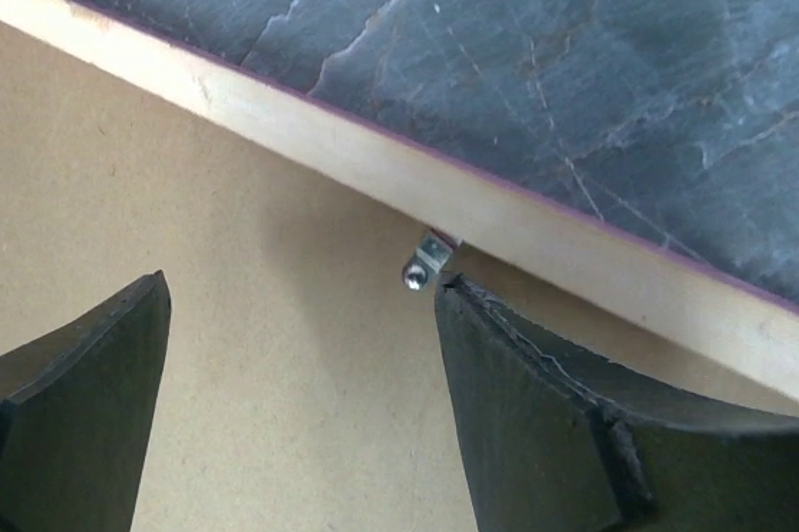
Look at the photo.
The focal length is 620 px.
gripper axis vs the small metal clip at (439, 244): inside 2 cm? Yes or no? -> no
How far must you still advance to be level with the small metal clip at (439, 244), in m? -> 0.013 m
